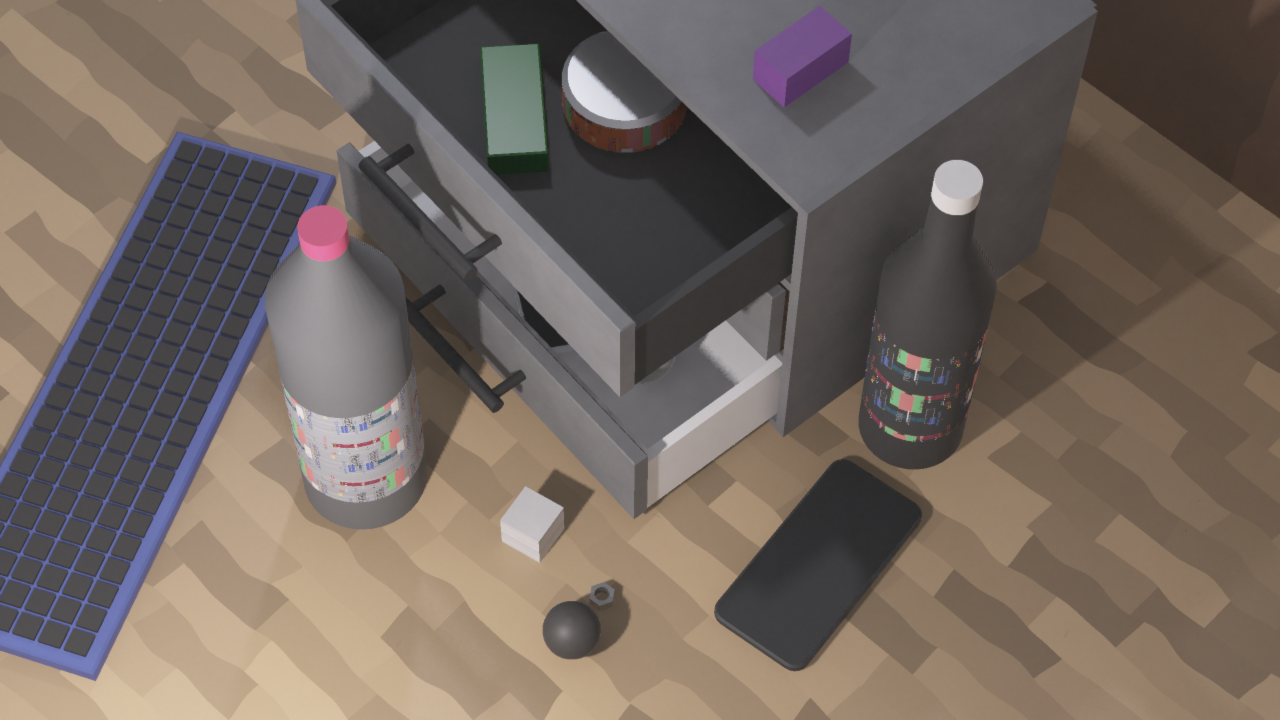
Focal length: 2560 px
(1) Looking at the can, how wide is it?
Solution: 0.08 m
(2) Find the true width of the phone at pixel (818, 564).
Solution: 0.08 m
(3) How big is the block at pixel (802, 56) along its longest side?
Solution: 0.06 m
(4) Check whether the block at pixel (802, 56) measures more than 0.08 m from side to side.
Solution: nope
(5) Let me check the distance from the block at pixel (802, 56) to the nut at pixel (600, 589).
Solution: 0.40 m
